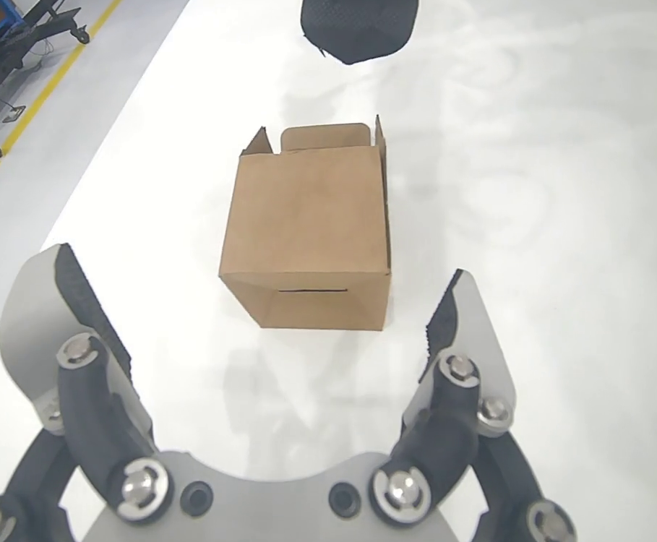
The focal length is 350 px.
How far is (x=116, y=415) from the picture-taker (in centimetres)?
6.4

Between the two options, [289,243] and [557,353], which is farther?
[557,353]

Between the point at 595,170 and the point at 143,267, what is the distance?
35.1 centimetres

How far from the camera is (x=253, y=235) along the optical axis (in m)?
0.169

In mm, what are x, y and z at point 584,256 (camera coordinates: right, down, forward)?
(162, -10, 238)

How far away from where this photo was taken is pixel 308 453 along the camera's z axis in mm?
194

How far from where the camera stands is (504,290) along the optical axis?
0.232 meters

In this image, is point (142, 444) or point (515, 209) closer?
point (142, 444)

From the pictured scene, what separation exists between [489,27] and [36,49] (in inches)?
114.46

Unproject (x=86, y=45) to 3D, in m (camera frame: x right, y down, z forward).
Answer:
(-1.466, -1.388, 1.808)

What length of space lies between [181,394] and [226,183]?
0.581 ft

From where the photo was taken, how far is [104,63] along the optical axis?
64.68 inches

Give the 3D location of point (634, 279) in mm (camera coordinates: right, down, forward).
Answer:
(187, 5, 229)

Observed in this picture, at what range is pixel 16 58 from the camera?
159.1cm

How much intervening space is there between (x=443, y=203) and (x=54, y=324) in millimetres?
252

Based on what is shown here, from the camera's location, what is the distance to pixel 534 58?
331 mm

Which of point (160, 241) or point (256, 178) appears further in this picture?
point (160, 241)

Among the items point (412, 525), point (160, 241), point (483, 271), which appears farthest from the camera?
point (160, 241)

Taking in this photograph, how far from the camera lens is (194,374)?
0.719ft

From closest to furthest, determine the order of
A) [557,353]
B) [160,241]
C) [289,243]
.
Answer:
[289,243], [557,353], [160,241]

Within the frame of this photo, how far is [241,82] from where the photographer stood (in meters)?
0.364

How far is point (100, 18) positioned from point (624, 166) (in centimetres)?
289.4

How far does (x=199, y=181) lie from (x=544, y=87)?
315 mm
